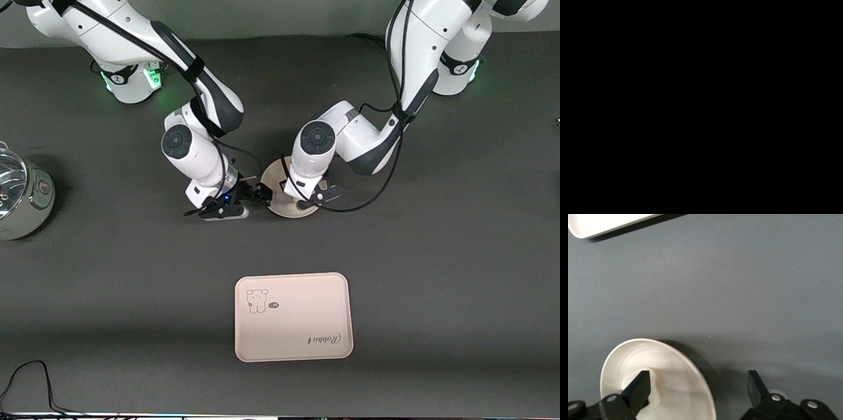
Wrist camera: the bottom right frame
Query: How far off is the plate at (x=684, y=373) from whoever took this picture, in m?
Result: 0.24 m.
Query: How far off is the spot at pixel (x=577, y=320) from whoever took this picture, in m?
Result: 0.31 m.
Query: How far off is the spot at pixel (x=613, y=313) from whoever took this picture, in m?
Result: 0.28 m.
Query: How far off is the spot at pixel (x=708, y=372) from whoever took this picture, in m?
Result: 0.23 m.
